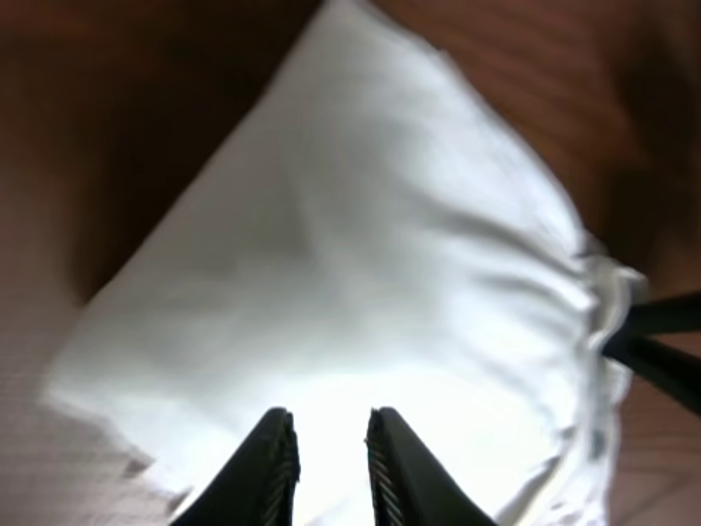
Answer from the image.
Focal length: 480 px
| point-to-point distance pixel [253, 37]–pixel [31, 303] (inches) | 5 |
| pixel [148, 181] distance to camera (inches) | 7 |
| pixel [31, 303] depth (from camera) (inches) | 6 |
| pixel [581, 493] depth estimate (inches) | 10 |
| farther item, pixel [393, 433] vs pixel [253, 37] | pixel [253, 37] |
| pixel [256, 76] observed depth (inches) | 7 |
| pixel [143, 176] distance from viewpoint (inches) | 7 |
| dist pixel [148, 181] to pixel [581, 493] (inches) | 11 |
